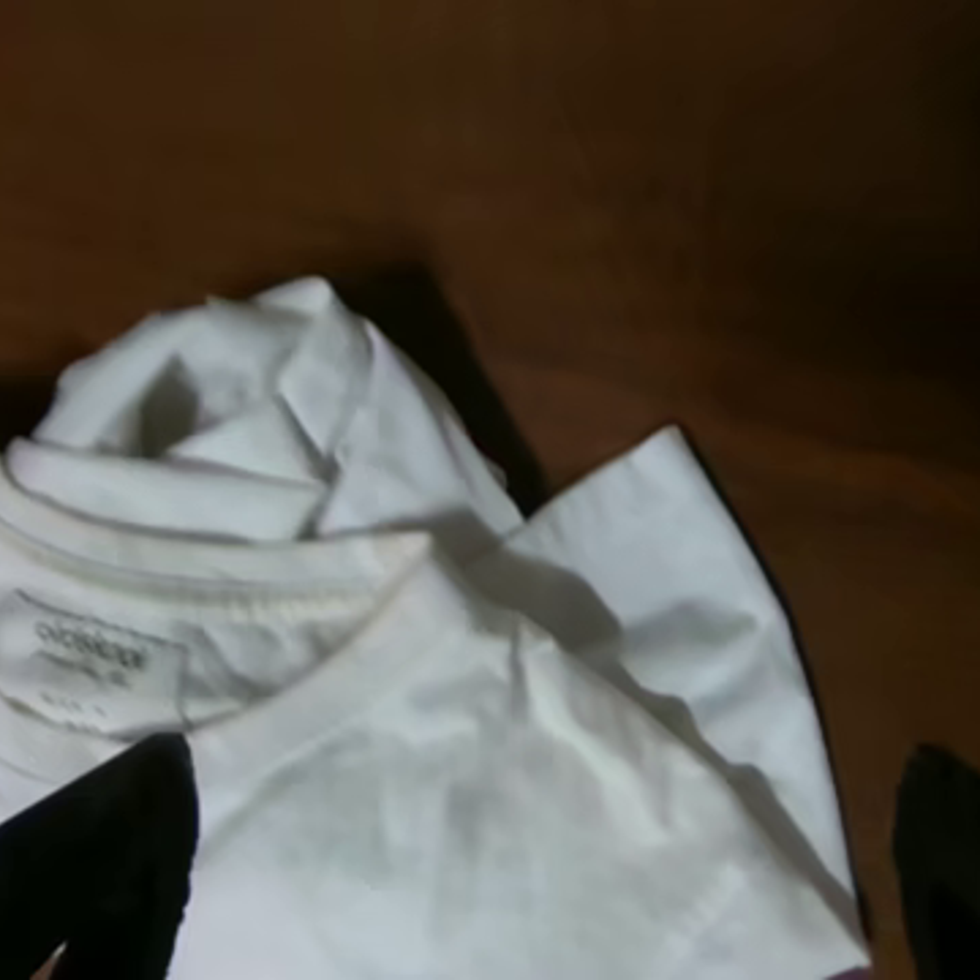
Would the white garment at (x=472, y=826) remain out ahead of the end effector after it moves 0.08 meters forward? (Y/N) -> Y.
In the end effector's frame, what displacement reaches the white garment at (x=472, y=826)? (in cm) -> left 2.2, down 12.3 and forward 11.8
